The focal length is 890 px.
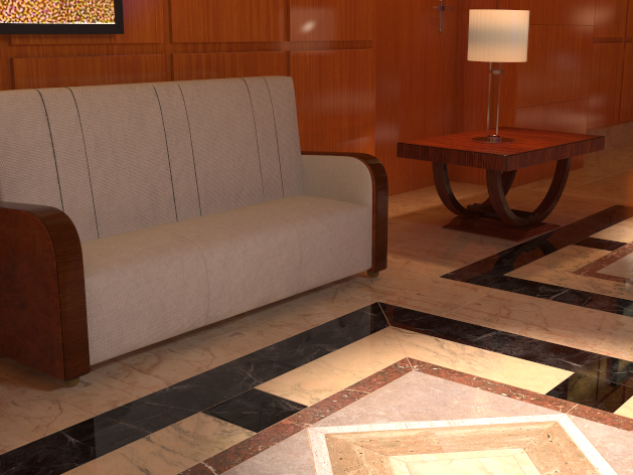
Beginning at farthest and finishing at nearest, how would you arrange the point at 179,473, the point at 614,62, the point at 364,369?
the point at 614,62 → the point at 364,369 → the point at 179,473

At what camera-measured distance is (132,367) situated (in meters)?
3.19

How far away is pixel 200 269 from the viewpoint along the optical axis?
3.35 metres

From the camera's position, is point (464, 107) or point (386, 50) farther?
point (464, 107)

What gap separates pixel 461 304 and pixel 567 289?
0.58m

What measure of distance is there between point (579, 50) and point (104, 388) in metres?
5.41

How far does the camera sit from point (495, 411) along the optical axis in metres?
2.81

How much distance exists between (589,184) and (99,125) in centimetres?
441

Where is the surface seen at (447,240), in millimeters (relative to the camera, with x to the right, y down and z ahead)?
(742, 14, 5019)

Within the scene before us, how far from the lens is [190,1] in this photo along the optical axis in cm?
414

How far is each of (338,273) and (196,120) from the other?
2.99ft

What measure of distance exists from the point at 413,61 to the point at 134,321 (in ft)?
12.2

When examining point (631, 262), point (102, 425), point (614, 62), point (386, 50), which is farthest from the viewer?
point (614, 62)

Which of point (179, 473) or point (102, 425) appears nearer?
point (179, 473)

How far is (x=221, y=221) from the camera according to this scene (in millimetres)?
3642

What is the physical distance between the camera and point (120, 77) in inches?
154

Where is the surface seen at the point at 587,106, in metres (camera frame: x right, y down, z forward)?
(2.30, -1.12, 7.44)

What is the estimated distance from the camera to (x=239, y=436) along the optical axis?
8.72ft

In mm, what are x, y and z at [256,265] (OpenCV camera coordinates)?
(-238, 110, 3564)

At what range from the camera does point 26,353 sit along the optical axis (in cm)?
307

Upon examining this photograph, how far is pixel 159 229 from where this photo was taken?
11.5ft

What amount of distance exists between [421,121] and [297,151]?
2.32 meters

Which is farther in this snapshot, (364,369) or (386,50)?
(386,50)
